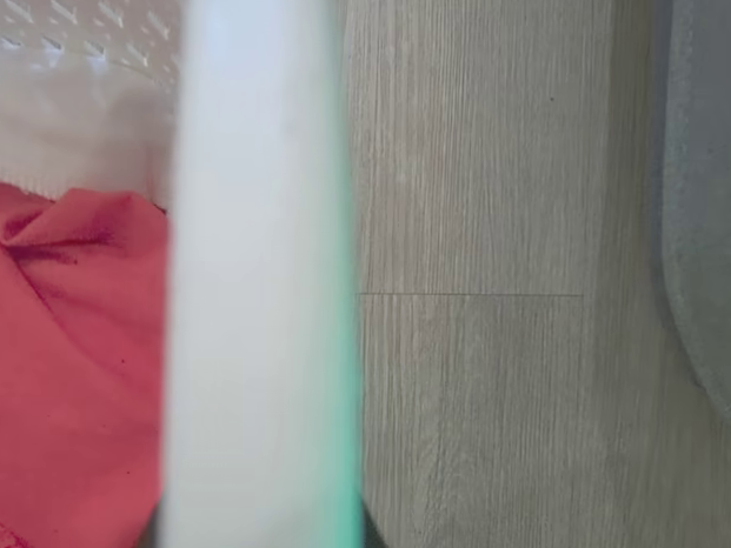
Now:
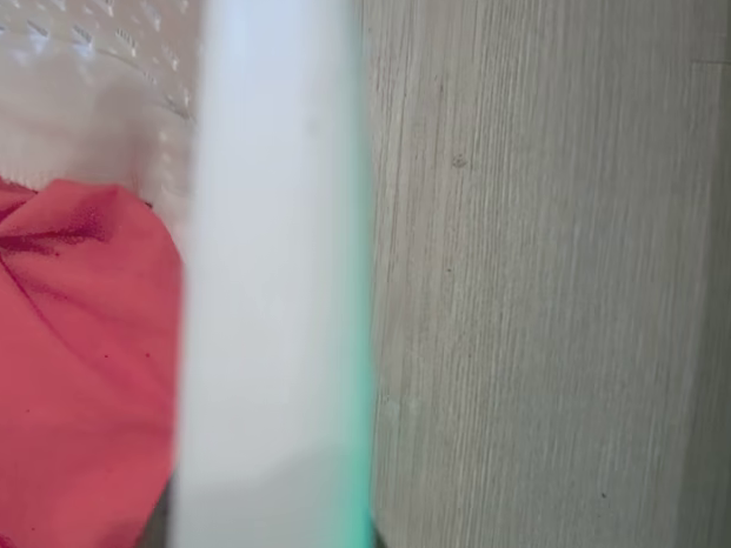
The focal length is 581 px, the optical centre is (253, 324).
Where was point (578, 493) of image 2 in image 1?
[512, 128]
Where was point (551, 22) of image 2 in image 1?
out of view
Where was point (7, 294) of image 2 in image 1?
moved
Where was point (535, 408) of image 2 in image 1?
[479, 71]
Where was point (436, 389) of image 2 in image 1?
[408, 65]
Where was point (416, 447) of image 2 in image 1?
[394, 108]
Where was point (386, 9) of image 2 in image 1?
out of view
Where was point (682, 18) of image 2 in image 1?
out of view
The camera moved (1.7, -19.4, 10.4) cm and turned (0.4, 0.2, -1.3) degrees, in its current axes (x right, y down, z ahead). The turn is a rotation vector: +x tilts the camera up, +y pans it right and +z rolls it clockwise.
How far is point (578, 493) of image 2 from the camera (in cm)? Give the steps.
Same point in image 1: (512, 128)
Lens distortion: small
Corrected for the turn = (512, 128) rotated by (-0.4, -0.2, 1.3) degrees = (513, 139)
Parallax in y = 139 - 493 = -354 px
Pixels from centre = 139 - 324 = -185 px
Depth = (focal length * move down - pixels from centre * move ahead) / parallax = (581 * (-19.4) - (-185) * 10.4) / (-354) = (-11271.4 - (-1924)) / (-354) = -9347.4 / (-354) = 26.4 cm
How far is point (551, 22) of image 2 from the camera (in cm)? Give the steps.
Same point in image 1: out of view, so can't triangulate
Depth by eye ≈ 27.0 cm
